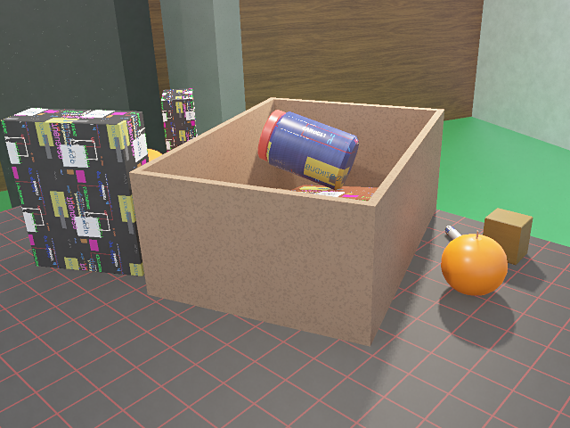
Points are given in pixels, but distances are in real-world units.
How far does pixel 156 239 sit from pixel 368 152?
0.42m

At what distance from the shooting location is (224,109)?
2.82 m

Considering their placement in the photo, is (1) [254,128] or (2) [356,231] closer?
(2) [356,231]

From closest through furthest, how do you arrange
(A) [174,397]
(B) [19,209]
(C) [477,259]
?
(A) [174,397]
(C) [477,259]
(B) [19,209]

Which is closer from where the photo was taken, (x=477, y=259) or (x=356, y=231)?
(x=356, y=231)

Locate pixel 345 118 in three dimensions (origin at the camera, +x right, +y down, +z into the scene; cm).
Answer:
(10.1, -16.0, 96.2)

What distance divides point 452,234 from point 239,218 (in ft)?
1.21

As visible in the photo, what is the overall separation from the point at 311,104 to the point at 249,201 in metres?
0.40

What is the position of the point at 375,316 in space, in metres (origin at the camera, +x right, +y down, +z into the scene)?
(0.101, 0.114, 0.641)

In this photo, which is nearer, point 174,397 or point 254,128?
point 174,397

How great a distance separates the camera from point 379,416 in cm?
54.2

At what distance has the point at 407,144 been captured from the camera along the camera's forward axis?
36.85 inches

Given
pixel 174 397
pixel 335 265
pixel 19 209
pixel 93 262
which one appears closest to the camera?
pixel 174 397

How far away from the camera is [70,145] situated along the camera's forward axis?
735 mm

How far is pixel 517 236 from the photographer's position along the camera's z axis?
77.5 cm

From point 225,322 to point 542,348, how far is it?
358mm

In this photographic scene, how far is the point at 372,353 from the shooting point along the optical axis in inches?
24.72

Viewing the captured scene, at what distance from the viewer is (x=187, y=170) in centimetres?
78.0

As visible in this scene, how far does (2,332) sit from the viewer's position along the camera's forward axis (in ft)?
2.25

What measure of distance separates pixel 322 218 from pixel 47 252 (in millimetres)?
438

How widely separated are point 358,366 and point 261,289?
0.14 m

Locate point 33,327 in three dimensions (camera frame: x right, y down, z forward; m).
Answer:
(-0.303, 0.137, 0.693)

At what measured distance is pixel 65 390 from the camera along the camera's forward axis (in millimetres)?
589
